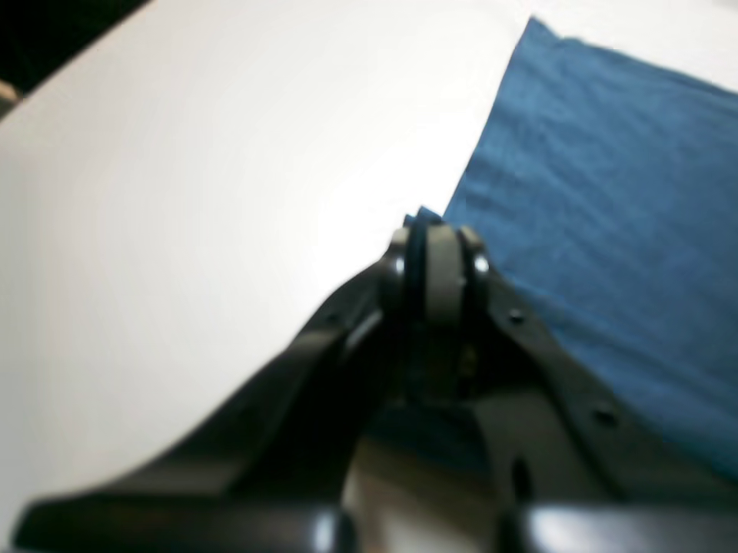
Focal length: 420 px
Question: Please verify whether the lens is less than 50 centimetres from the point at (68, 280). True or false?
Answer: true

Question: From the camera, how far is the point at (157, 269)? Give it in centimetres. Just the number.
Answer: 23.3

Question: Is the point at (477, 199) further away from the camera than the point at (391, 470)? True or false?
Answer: true

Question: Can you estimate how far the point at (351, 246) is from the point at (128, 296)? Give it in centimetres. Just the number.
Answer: 11.3

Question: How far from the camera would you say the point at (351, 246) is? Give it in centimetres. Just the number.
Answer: 22.9

